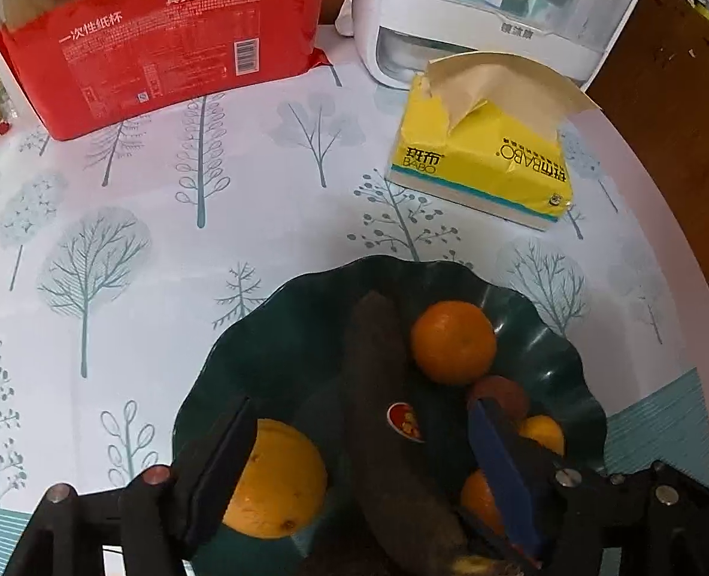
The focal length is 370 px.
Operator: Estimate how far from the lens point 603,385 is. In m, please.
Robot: 0.21 metres.
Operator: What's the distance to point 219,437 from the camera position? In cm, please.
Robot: 9 centimetres.
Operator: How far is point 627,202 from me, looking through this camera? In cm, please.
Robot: 31 centimetres.
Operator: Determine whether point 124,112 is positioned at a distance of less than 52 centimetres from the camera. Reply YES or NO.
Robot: YES.
